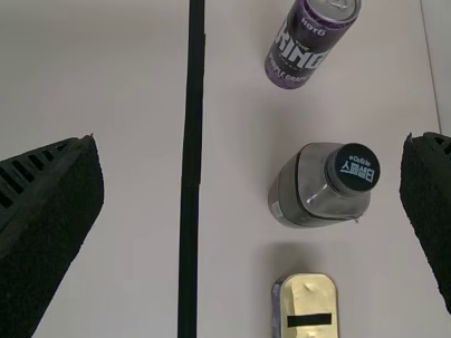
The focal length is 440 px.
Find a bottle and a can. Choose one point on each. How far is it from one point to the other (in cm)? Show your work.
Bottle: pixel (323, 186), depth ≈ 34.7 cm
Can: pixel (325, 8), depth ≈ 39.2 cm
Gap across the image ≈ 15.3 cm
Depth gap = 39.2 − 34.7 = 4.5 cm
Straight-line distance = √(gap across the image² + depth gap²) = √(15.3² + 4.5²) = 15.9 cm
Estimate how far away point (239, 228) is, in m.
0.456
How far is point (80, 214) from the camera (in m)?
0.098
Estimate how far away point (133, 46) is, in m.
0.489
